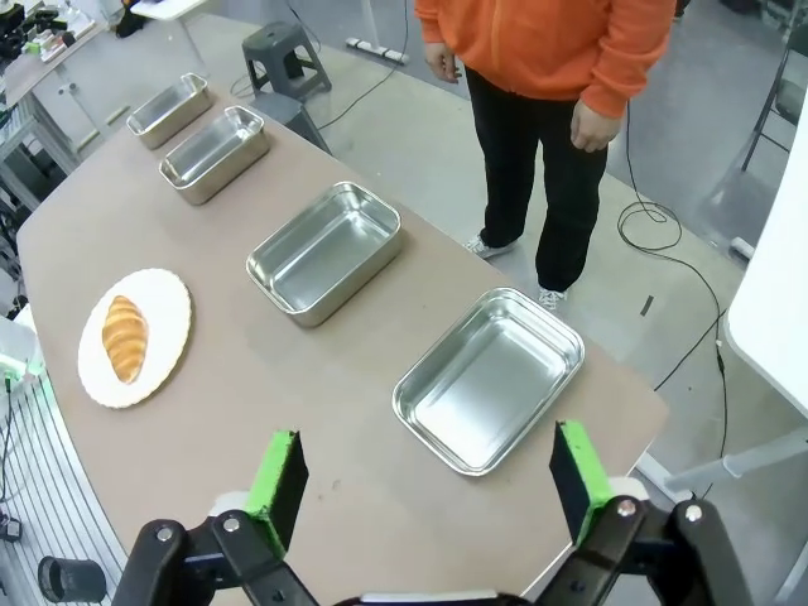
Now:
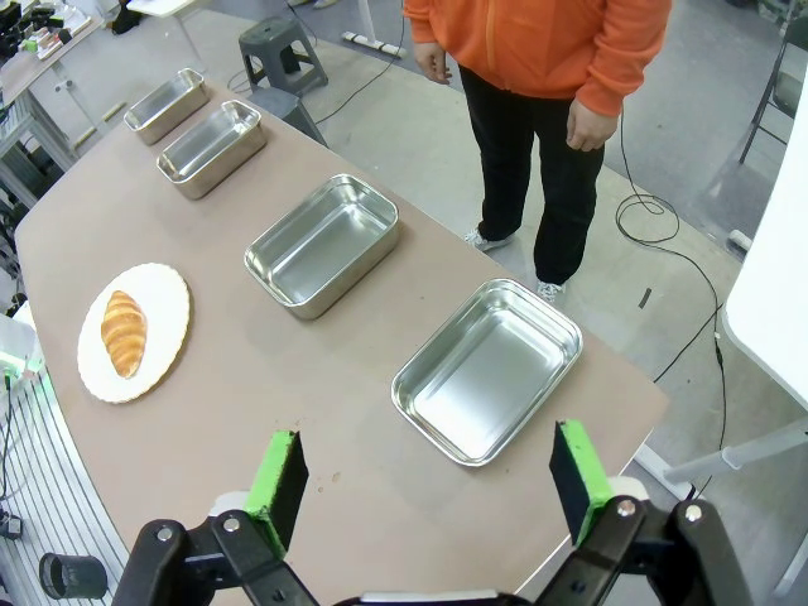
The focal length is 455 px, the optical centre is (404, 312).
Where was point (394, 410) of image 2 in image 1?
[395, 419]
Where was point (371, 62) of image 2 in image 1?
[375, 68]
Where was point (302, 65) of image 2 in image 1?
[305, 70]
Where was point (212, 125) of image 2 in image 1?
[215, 131]
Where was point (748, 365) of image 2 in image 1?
[749, 373]
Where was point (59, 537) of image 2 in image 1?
[59, 540]
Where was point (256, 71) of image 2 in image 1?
[260, 76]
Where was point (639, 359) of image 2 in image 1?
[640, 367]
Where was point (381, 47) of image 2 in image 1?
[385, 53]
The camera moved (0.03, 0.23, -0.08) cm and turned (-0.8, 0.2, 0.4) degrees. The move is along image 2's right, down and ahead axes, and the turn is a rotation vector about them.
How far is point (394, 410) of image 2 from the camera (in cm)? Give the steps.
In image 1: (395, 419)
Lens distortion: small
Corrected for the turn = (395, 419) rotated by (0.8, -0.2, -0.4) degrees = (394, 412)
Parallax in y = 412 - 410 = 2 px, too small to triangulate
Depth ≈ 49.3 cm
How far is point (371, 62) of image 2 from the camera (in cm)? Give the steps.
In image 1: (375, 68)
Lens distortion: too large to triangulate
Depth ≈ 231.9 cm
